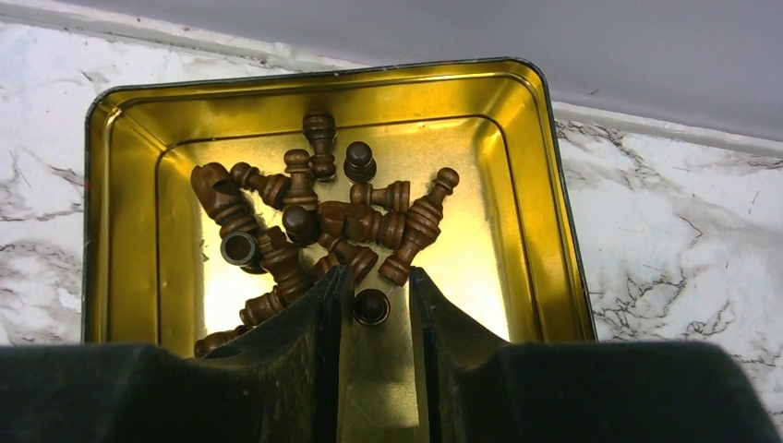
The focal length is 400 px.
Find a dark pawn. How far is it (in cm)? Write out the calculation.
Location: (360, 166)
Edges: (343, 162), (375, 162)
Span in the image = 375 - 343 = 32 px
Real span: about 1.4 cm
Distance = focal length * real span / span in the image = 400 * 1.4 / 32 = 17.5 cm
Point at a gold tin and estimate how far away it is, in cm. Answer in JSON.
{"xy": [458, 114], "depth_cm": 19.9}
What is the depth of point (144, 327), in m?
0.160
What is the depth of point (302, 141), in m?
0.195
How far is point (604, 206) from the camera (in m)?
0.203
